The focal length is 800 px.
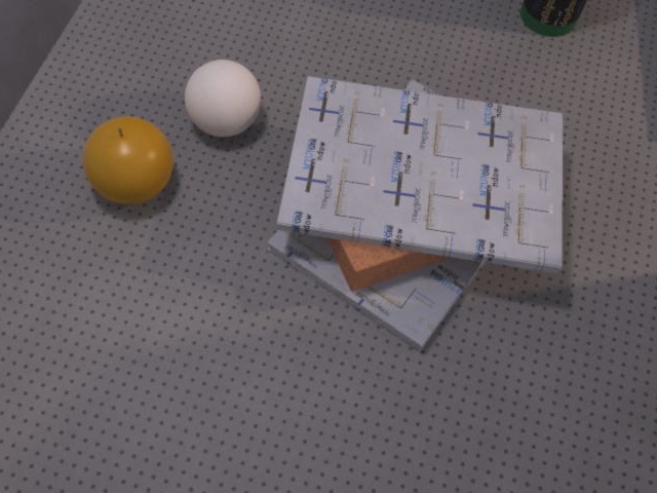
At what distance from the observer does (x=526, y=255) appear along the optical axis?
0.611 m

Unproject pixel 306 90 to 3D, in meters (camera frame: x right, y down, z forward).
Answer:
(-0.019, -0.132, 0.678)

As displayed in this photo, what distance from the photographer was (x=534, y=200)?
635 millimetres

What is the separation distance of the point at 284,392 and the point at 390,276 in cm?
12.5

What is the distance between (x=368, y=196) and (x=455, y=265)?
0.094m

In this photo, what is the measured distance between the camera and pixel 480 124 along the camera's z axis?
2.198ft

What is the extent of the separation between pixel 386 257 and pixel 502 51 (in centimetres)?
29.5

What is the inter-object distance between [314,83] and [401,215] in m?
0.146

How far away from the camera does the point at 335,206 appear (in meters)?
0.622

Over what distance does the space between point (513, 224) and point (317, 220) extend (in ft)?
0.498

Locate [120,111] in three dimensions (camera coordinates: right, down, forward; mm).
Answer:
(-191, -124, 730)

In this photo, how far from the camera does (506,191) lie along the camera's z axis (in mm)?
638

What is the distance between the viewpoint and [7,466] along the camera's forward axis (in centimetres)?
56.9

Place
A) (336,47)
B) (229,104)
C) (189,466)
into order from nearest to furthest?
(189,466) → (229,104) → (336,47)

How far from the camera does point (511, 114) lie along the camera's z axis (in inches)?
26.65

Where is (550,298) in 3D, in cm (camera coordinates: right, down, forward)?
(18.2, 4.2, 66.0)

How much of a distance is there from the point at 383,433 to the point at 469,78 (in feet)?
1.182

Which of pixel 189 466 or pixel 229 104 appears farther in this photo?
pixel 229 104

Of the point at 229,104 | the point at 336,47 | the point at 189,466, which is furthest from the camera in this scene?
the point at 336,47

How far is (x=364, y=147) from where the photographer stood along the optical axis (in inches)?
25.67

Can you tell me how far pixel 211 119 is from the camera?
2.223 feet
